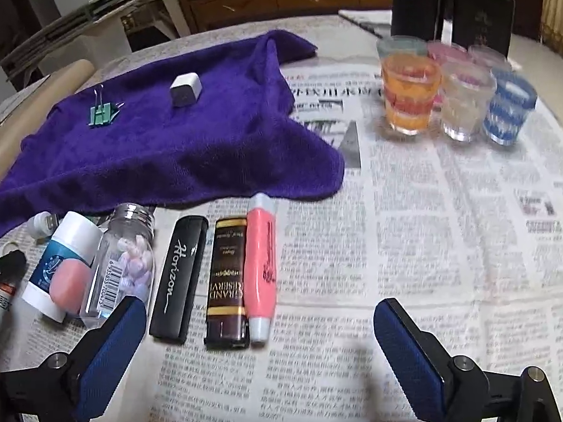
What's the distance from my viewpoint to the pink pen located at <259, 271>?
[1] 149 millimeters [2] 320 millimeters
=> [1] 149 millimeters
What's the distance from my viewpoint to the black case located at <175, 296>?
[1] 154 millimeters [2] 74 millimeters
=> [1] 154 millimeters
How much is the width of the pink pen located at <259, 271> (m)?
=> 0.016 meters
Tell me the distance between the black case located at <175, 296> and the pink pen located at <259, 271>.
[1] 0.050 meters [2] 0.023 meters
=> [1] 0.050 meters
